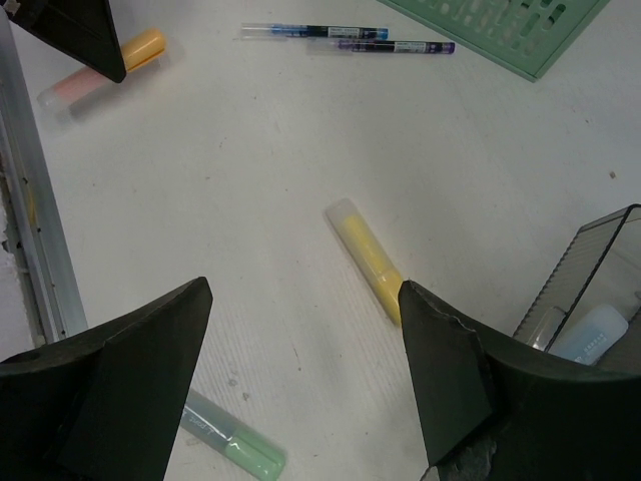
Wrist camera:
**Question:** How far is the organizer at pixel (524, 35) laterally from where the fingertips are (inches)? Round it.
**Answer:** right by 7in

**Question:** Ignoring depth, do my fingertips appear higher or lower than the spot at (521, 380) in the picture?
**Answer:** higher

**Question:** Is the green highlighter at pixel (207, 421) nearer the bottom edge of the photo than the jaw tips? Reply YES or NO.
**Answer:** YES

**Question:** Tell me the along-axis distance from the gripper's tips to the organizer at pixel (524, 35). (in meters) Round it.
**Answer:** around 0.27m

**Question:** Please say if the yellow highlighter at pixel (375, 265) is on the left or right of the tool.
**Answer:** right

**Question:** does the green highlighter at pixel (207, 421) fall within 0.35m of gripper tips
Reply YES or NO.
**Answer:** YES

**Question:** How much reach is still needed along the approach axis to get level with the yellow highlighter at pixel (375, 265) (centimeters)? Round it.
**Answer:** around 11cm

